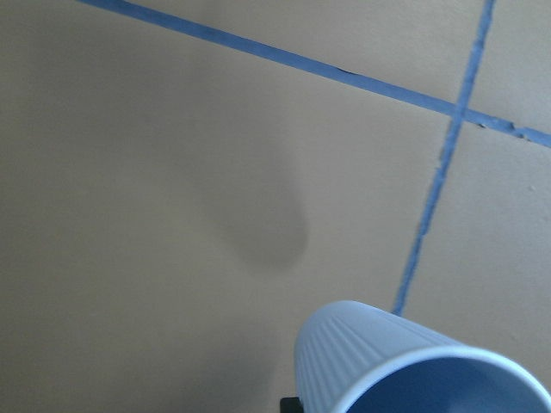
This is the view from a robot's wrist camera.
Is the camera more than 0.17 meters away from the spot at column 190, row 156? Yes.
Give an estimate of the distance between the spot at column 190, row 156 and the spot at column 60, row 283. Tell me briefly. Straight line: 0.137 meters.
If I'm looking through this camera, how far away is the spot at column 90, row 45? Tell me briefly. Roughly 0.291 meters.
Range to the spot at column 274, row 342? Answer in a sentence. That's 0.320 meters.
If you measured straight from the spot at column 162, row 201 to the spot at column 90, row 45 with a ruler, what would you get? Answer in a sentence. It's about 0.124 meters.
Please report the distance between the lens and the spot at column 329, row 237. Answer in a sentence. The camera is 0.318 meters from the spot at column 329, row 237.
